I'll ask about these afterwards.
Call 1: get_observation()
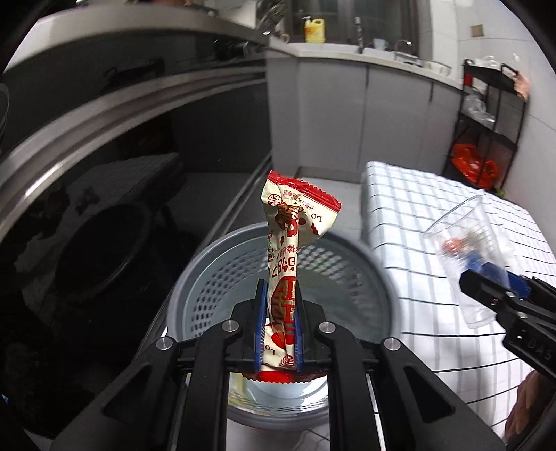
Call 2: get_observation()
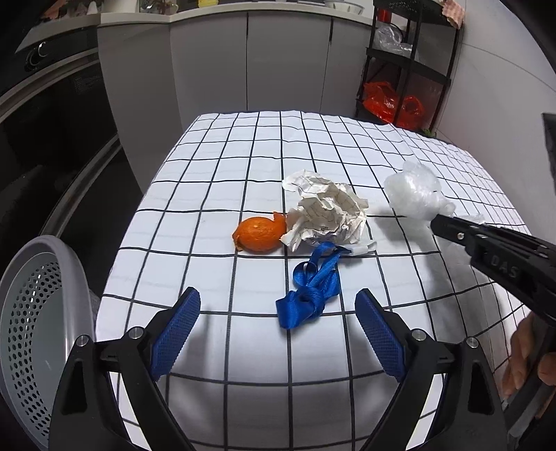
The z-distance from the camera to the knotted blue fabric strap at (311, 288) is 12.9 cm.
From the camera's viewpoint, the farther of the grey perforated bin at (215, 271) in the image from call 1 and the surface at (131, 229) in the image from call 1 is the grey perforated bin at (215, 271) in the image from call 1.
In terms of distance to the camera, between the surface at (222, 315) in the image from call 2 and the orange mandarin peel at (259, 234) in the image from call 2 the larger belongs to the orange mandarin peel at (259, 234) in the image from call 2.
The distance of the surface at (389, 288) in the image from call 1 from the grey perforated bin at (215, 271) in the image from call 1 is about 23.1 cm.
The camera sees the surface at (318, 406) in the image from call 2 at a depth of 9.6 cm.
